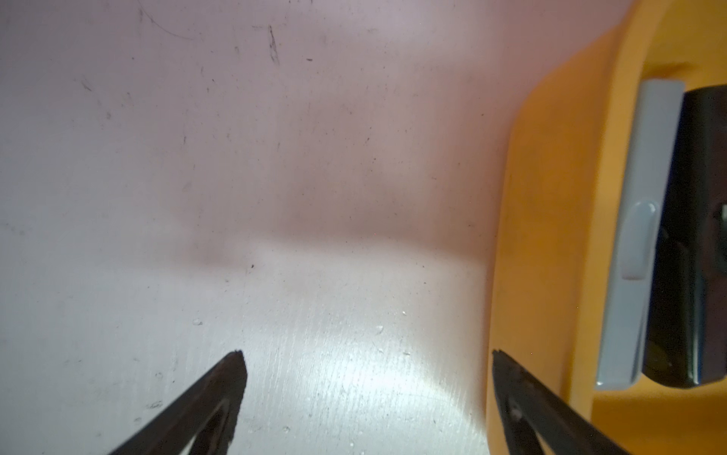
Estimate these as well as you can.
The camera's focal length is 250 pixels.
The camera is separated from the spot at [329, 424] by 14.5 centimetres.
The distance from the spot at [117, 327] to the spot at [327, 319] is 10.4 centimetres.
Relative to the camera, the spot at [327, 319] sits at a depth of 13.9 centimetres.
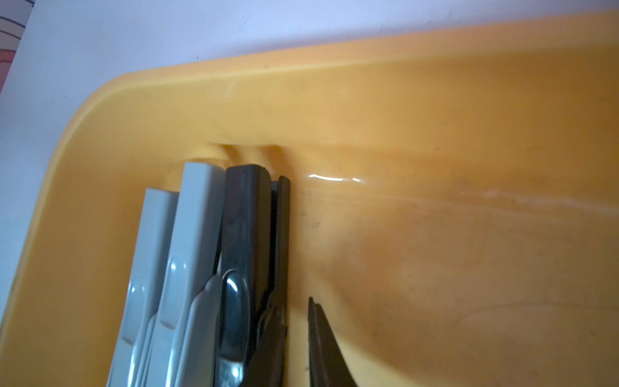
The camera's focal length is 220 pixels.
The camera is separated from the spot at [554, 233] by 9.3 centimetres.
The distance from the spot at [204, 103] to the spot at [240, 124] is 1.8 centimetres.
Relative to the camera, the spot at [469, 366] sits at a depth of 9.6 centimetres.
